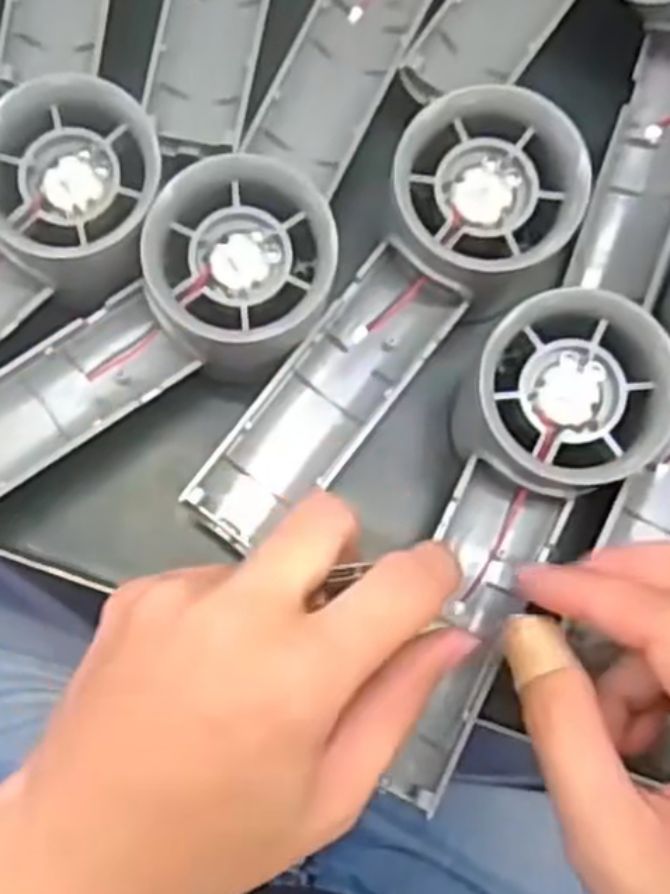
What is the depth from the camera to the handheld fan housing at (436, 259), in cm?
30.6
